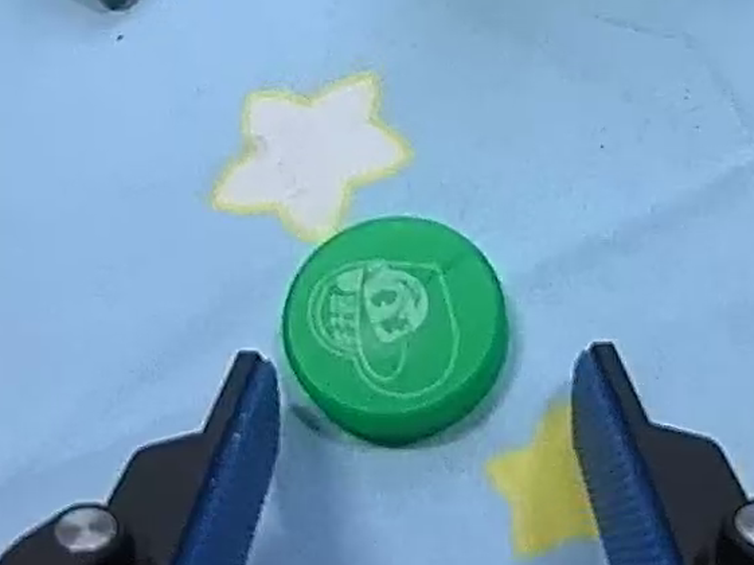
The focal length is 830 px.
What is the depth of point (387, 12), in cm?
17.7
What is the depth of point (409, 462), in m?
0.13
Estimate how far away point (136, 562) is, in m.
0.07
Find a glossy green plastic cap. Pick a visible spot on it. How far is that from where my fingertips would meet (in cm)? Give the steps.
Where the fingertips would meet: at (437, 389), depth: about 12.9 cm
Glossy green plastic cap: at (398, 346), depth: about 12.8 cm
Ahead = object depth - fingertip depth = 12.8 - 12.9 = -0.1 cm
Right of the fingertips: about -0.6 cm
Down from the fingertips: about -0.7 cm
Distance = sqrt(ahead^2 + right^2 + down^2) = sqrt((-0.1)^2 + (-0.6)^2 + (-0.7)^2) = 0.9 cm
